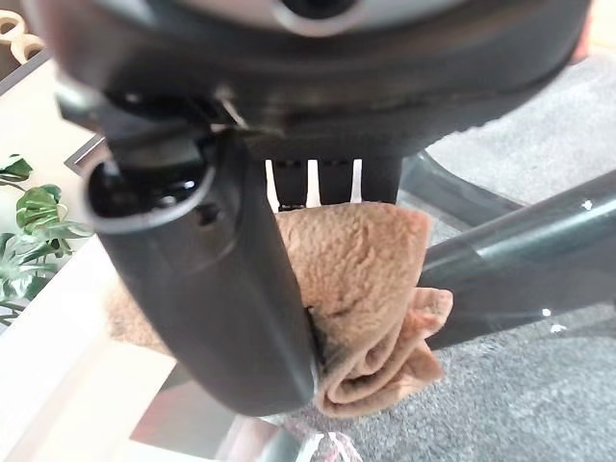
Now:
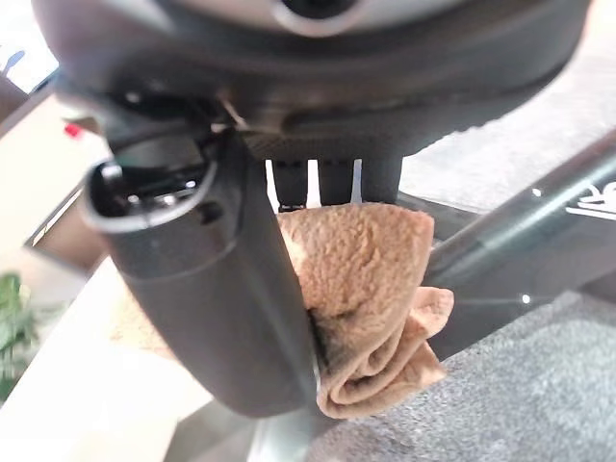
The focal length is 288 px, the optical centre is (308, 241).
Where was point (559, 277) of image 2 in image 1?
out of view
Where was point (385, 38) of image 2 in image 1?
on the gripper
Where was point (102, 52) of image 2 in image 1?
on the gripper
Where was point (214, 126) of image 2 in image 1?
on the gripper
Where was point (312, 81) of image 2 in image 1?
on the gripper
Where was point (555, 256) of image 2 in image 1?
out of view
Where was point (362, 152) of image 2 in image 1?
on the gripper
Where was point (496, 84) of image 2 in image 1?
on the gripper
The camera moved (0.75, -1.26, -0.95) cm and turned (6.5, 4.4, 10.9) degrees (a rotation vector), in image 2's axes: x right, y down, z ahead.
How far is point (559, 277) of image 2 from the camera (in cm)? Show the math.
Same point in image 1: out of view, so can't triangulate
Depth by eye ≈ 14.7 cm
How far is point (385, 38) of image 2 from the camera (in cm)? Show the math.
Same point in image 1: it moves with the camera, so can't triangulate
Depth by eye ≈ 4.3 cm
